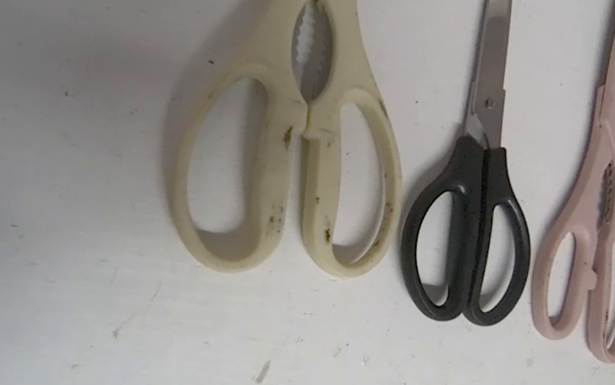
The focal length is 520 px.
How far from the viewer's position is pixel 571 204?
0.813 ft

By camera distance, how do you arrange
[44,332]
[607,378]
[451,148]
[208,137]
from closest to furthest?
[44,332]
[208,137]
[451,148]
[607,378]

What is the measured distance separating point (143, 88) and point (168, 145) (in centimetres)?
1.7

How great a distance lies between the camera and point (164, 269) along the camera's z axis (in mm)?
174

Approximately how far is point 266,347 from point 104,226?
0.216 ft

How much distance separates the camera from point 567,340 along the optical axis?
254mm

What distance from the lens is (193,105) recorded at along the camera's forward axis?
180mm

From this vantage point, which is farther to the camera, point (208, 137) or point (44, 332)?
point (208, 137)

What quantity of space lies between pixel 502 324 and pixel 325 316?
0.093 m

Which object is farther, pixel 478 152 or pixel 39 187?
pixel 478 152

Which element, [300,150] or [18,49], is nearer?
[18,49]

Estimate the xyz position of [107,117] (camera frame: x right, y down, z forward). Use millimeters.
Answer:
(-59, -20, 169)

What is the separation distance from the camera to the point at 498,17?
0.761 feet

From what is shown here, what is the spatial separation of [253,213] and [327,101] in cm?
4.5

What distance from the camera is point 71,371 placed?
0.163 metres

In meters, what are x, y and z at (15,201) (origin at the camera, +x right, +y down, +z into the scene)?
(-0.081, 0.003, 0.159)

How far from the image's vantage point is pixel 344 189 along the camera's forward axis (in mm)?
201

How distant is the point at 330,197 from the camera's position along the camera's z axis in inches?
7.40

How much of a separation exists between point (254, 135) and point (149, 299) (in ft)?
0.203

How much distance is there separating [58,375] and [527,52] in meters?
0.225

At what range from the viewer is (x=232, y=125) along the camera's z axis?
0.185 metres

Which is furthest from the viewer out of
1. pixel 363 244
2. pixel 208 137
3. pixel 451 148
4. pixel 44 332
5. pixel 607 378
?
pixel 607 378

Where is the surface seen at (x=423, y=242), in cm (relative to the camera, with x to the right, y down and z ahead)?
(5.0, 2.0, 21.7)
